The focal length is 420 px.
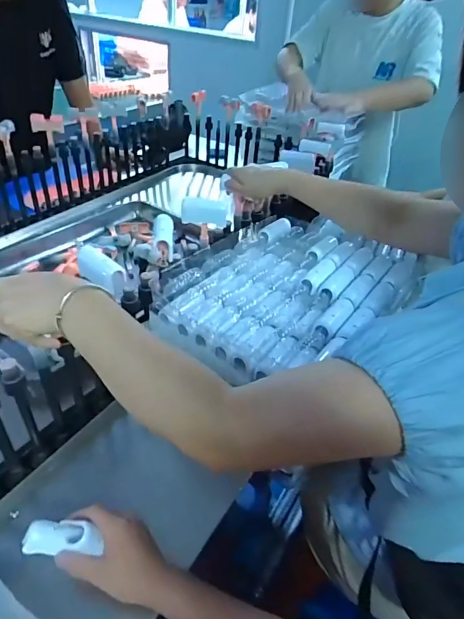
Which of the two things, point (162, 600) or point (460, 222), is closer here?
point (162, 600)

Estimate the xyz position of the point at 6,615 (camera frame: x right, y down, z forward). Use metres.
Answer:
(-0.223, 0.302, 0.411)

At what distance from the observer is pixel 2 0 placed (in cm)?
108.7

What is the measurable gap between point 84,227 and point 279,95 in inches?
30.08

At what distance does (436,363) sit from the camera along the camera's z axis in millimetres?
280

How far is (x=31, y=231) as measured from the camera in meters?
1.062

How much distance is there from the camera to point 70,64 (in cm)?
133.3

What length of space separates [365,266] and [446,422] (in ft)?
1.296

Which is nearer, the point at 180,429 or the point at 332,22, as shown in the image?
the point at 180,429

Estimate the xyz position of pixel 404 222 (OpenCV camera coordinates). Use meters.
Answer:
(0.272, -0.138, 0.657)

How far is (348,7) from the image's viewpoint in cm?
128.2

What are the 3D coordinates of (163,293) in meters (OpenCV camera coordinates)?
(-0.094, -0.022, 0.571)

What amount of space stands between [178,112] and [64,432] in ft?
4.529

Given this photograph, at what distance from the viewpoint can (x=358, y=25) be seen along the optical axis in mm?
1285

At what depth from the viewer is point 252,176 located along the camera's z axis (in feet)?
2.302

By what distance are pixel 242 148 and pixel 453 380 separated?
1.250 meters

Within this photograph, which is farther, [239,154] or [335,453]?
[239,154]

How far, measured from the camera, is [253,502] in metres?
1.285

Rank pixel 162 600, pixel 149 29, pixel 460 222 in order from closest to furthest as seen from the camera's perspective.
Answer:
1. pixel 162 600
2. pixel 460 222
3. pixel 149 29

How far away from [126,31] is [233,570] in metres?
2.722

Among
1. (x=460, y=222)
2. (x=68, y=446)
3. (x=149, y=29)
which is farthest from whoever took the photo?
(x=149, y=29)

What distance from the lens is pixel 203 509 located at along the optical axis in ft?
1.956

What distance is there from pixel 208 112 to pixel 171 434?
2.142 metres
